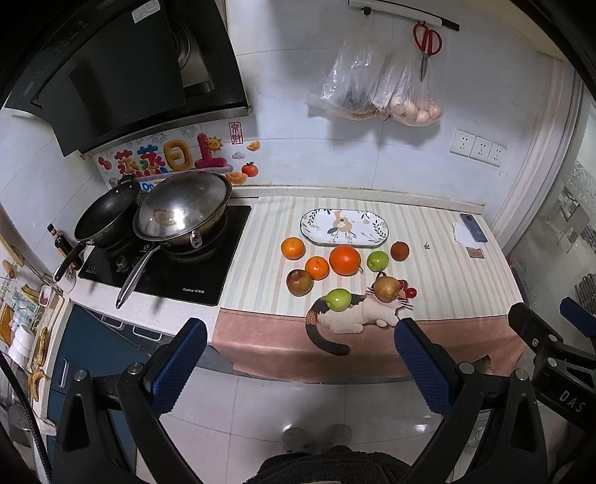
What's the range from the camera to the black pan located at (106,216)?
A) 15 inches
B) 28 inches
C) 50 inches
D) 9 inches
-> B)
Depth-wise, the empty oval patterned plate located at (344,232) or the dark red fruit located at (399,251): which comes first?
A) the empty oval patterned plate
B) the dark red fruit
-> B)
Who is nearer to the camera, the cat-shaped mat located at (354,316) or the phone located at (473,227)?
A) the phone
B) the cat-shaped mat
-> B)
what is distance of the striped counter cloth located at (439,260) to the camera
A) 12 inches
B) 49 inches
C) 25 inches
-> C)
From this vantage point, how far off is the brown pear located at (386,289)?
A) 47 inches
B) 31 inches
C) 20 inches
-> C)
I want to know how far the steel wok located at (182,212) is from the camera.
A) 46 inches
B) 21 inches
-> B)
